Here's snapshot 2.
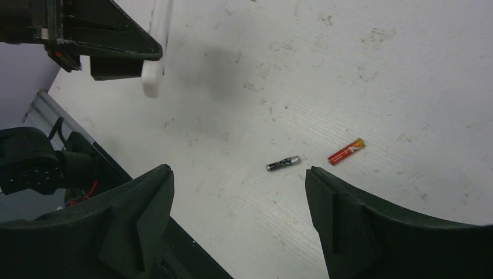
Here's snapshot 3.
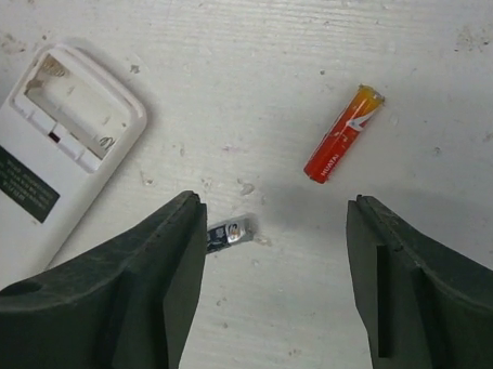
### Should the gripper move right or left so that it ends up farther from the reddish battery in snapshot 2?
left

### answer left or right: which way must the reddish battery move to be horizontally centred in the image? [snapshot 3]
left

